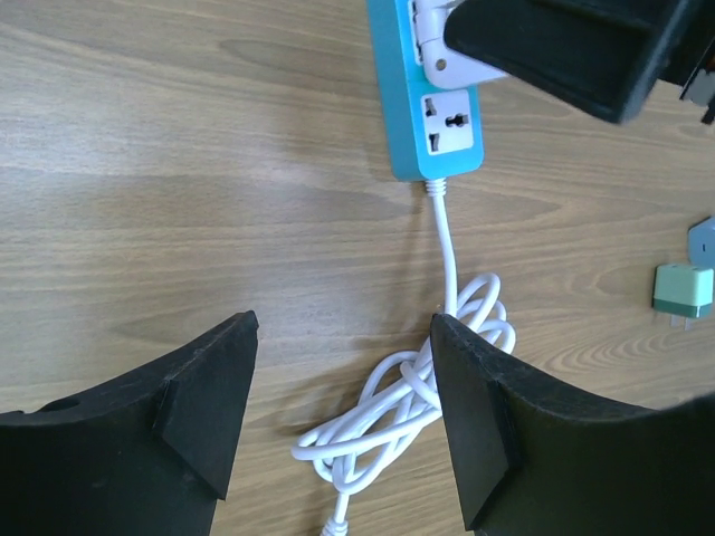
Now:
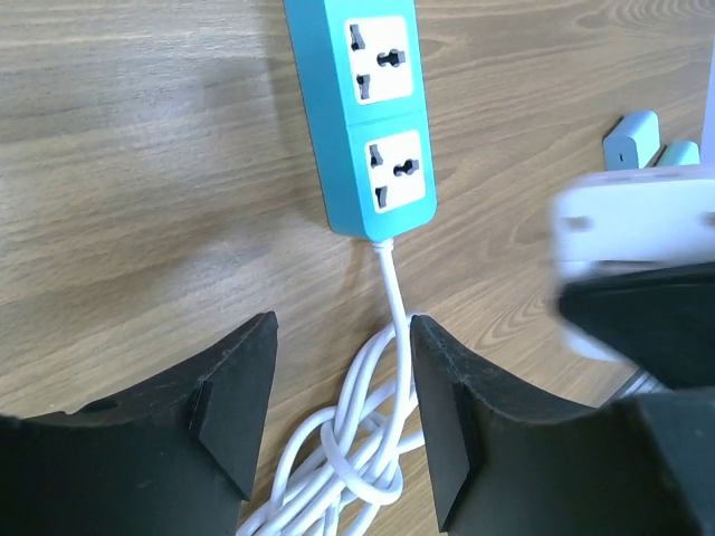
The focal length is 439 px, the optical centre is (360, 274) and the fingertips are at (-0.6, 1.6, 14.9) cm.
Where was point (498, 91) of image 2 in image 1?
[605, 159]
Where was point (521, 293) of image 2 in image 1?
[593, 335]
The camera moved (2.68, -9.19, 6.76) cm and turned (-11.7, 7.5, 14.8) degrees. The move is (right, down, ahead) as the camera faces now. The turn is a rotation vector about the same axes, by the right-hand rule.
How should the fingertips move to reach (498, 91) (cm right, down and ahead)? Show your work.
Match in image 1: (605, 159)
Lens distortion: small
Corrected for the turn = (605, 159) rotated by (11.7, -7.5, -14.8) degrees = (504, 12)
Disparity in y = 12 - 91 = -79 px
Pixels from centre = 12 - 274 = -262 px
Depth = (focal length * move down - pixels from centre * move ahead) / disparity = (439 * (-9.19) - (-262) * 6.76) / (-79) = (-4034.41 - (-1771.12)) / (-79) = -2263.29 / (-79) = 28.6 cm
Right of the camera ~ 9.1 cm
Down from the camera ~ -12.1 cm
Offset = (right, down, depth) - fingertips = (9.1, -12.1, 28.6) - (-0.6, 1.6, 14.9) = (9.7, -13.7, 13.7) cm
Between the fingers? no
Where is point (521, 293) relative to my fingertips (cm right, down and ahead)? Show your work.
Match in image 1: (593, 335)
Lens distortion: small
Corrected for the turn = (593, 335) rotated by (11.7, -7.5, -14.8) degrees = (521, 194)
Disparity in y = 194 - 293 = -99 px
Pixels from centre = 194 - 274 = -80 px
Depth = (focal length * move down - pixels from centre * move ahead) / disparity = (439 * (-9.19) - (-80) * 6.76) / (-99) = (-4034.41 - (-540.8)) / (-99) = -3493.61 / (-99) = 35.3 cm
Right of the camera = (x - centre x) * depth / focal length = (521 - 360) * 35.3 / 439 = 12.9 cm
Down from the camera = (y - centre y) * depth / focal length = (293 - 274) * 35.3 / 439 = 1.5 cm
Offset = (right, down, depth) - fingertips = (12.9, 1.5, 35.3) - (-0.6, 1.6, 14.9) = (13.5, -0.1, 20.4) cm
Between the fingers? no
